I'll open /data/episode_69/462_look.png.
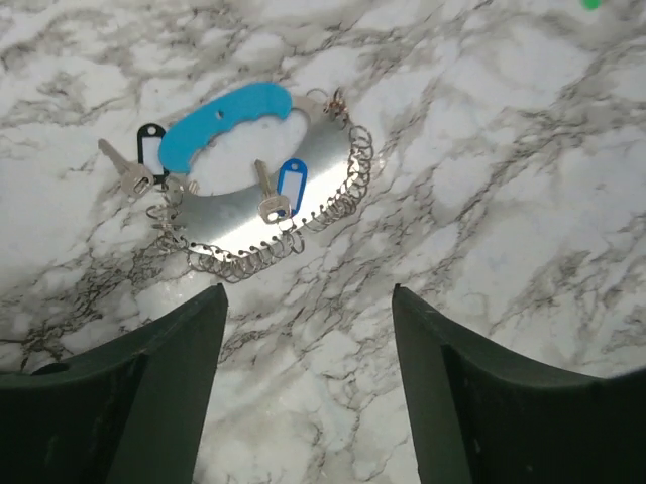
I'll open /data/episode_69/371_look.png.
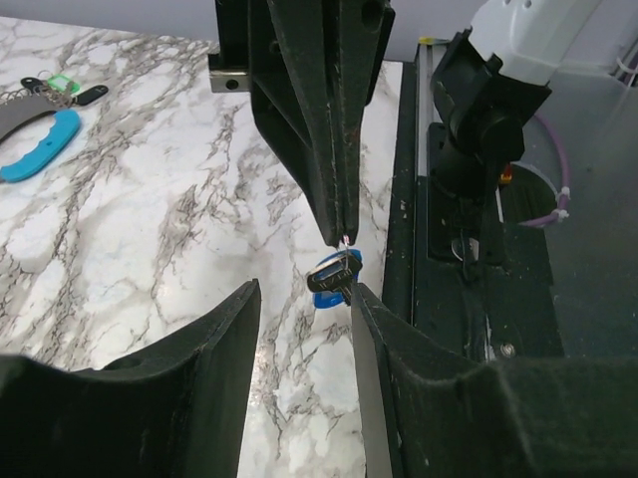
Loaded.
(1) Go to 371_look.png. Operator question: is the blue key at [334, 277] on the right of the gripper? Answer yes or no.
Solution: Yes.
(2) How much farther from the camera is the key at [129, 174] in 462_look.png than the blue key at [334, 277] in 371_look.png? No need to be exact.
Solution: 15cm.
